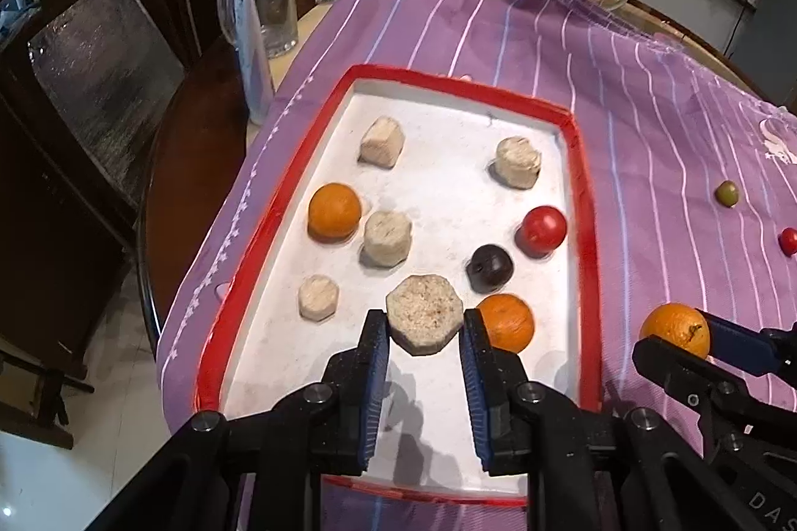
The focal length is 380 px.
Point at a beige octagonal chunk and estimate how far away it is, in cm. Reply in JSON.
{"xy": [425, 316], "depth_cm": 10.9}
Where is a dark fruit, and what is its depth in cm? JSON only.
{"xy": [489, 268], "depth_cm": 21.6}
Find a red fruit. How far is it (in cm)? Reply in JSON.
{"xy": [544, 230], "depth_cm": 23.3}
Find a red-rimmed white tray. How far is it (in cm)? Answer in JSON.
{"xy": [585, 239], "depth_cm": 23.7}
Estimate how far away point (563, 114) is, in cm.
30.3
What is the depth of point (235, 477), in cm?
5.9
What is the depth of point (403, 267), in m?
0.232
